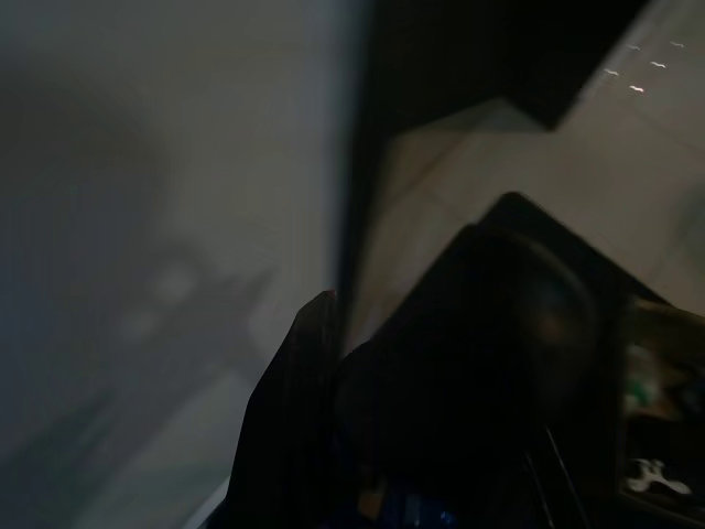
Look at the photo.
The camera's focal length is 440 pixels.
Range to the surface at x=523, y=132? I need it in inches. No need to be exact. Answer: Around 37 in.
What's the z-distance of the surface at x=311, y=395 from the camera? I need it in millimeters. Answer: Maybe 72 mm.
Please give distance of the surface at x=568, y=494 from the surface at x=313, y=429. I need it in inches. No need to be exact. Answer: Somewhere around 2 in.
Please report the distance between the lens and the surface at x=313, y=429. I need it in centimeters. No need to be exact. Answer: Approximately 7 cm.
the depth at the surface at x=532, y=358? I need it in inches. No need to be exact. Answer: 3 in, roughly.
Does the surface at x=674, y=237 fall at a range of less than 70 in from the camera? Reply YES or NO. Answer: YES
